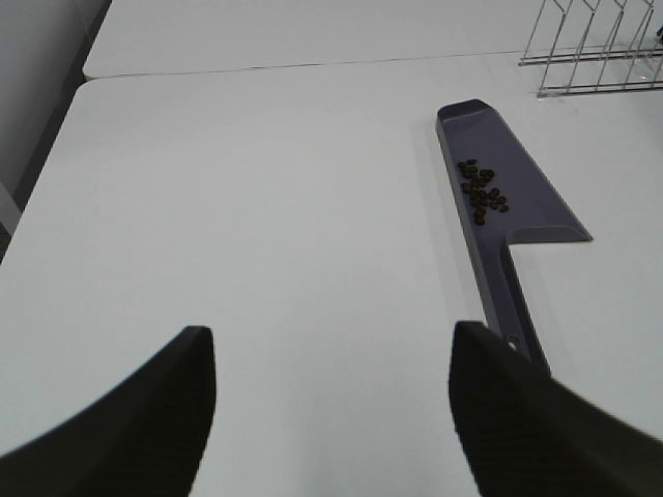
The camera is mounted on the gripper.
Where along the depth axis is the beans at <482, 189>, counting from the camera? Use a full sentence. The beans at <482, 189> is at a depth of 0.442 metres.
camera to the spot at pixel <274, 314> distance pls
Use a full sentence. From the viewpoint of this photo, the spot at pixel <274, 314> is 0.371 metres away.
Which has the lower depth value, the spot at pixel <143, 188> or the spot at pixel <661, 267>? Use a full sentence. In this photo, of the spot at pixel <143, 188> and the spot at pixel <661, 267>, the one closer to the camera is the spot at pixel <661, 267>.
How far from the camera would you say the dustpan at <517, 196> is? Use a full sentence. The dustpan at <517, 196> has a depth from the camera of 0.438 metres.
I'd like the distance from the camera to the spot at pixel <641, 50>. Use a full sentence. The spot at pixel <641, 50> lies at roughly 0.574 metres from the camera.
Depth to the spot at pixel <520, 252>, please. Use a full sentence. Measured from the camera, the spot at pixel <520, 252> is 0.403 metres away.
